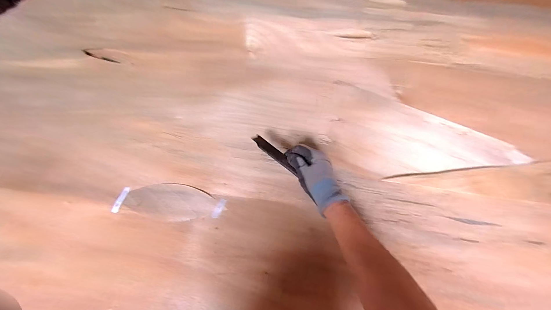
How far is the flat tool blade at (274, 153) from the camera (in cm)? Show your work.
Edges: (251, 137), (297, 172)
Physical size ≈ 11.9 cm
Size in pixels = √((297 − 251)² + (172 − 137)²) = 58 px
Focal length ≈ 230 px
Depth = focal length × physical size / size in pixels = 230 × 11.9 / 58 = 47.2 cm
